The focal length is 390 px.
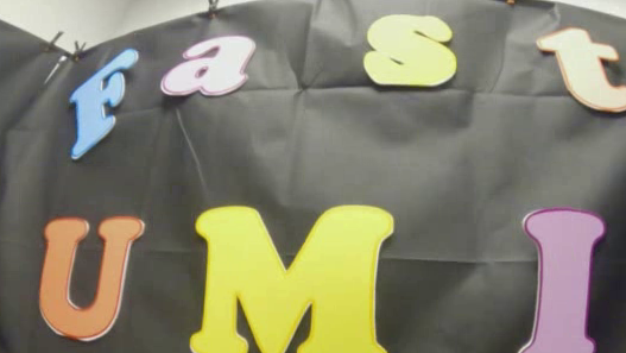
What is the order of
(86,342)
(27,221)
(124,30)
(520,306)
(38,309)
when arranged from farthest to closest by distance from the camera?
1. (124,30)
2. (27,221)
3. (38,309)
4. (86,342)
5. (520,306)

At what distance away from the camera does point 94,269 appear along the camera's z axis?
690 mm

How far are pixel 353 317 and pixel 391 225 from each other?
0.18 metres

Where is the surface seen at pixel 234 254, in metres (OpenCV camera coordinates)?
(-0.139, 0.151, 0.644)

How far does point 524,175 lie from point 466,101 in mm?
205

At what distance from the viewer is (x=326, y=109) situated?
0.76m

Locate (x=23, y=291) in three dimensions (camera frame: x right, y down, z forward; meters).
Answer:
(-0.734, 0.246, 0.700)

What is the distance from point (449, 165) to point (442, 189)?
56mm

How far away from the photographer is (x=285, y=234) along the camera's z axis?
2.121ft

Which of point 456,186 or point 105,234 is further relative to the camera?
point 105,234

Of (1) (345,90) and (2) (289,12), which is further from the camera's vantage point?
(2) (289,12)

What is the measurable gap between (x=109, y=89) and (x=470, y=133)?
93.6cm

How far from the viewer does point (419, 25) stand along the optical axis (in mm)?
843

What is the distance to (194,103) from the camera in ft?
2.70

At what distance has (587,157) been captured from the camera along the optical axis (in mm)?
599

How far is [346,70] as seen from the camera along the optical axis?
2.634 ft

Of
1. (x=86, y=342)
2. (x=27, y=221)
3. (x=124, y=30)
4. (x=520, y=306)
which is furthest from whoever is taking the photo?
(x=124, y=30)

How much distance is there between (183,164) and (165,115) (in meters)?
0.18

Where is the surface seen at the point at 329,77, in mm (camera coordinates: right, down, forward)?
(31, -247, 802)

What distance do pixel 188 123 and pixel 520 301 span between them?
76.0 cm

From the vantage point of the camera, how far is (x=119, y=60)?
3.320ft

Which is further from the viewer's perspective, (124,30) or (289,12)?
(124,30)

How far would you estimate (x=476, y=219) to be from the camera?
0.60 m
